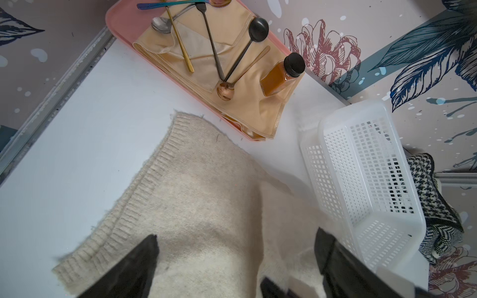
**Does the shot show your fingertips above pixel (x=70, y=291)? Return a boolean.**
True

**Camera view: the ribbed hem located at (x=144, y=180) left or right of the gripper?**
Left

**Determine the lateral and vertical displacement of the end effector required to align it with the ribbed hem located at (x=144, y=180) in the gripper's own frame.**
Left 16.7 centimeters and down 10.0 centimeters

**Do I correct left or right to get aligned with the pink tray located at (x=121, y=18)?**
Left

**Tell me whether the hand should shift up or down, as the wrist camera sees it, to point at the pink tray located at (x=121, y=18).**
Up

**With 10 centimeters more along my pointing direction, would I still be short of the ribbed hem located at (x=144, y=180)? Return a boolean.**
True

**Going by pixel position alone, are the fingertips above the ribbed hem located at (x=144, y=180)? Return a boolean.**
False

